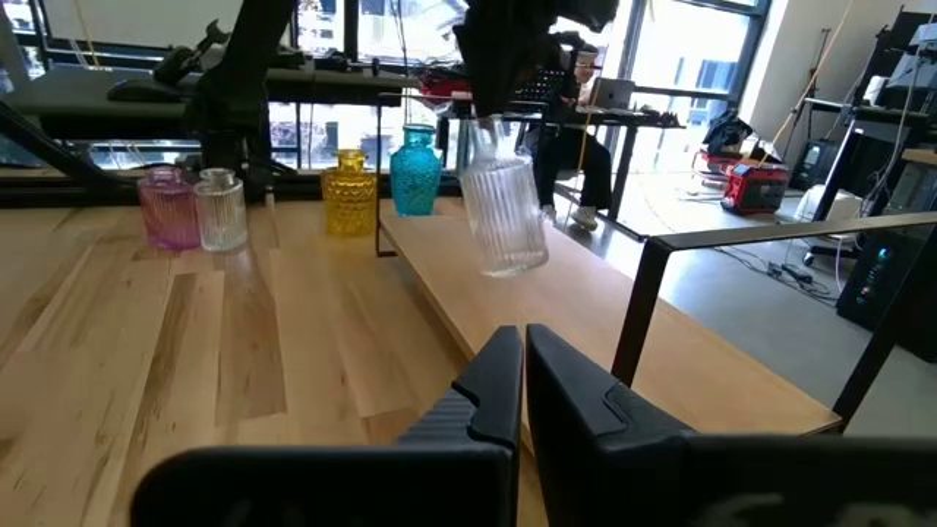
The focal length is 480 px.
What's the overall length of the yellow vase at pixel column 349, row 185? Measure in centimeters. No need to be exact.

End to end, the yellow vase at pixel column 349, row 185 spans about 11 centimeters.

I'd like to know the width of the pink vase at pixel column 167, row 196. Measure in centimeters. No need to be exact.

The estimated width of the pink vase at pixel column 167, row 196 is 5 centimeters.

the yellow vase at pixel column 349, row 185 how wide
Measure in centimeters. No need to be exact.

The true width of the yellow vase at pixel column 349, row 185 is 7 centimeters.

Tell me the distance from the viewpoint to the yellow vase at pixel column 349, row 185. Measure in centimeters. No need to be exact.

Looking through the camera, the yellow vase at pixel column 349, row 185 is about 59 centimeters away.

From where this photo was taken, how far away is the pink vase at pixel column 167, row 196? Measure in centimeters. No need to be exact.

The estimated depth of the pink vase at pixel column 167, row 196 from the camera is 50 centimeters.

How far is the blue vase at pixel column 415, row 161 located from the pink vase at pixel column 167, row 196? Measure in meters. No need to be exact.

From the blue vase at pixel column 415, row 161 to the pink vase at pixel column 167, row 196 it is 0.29 meters.

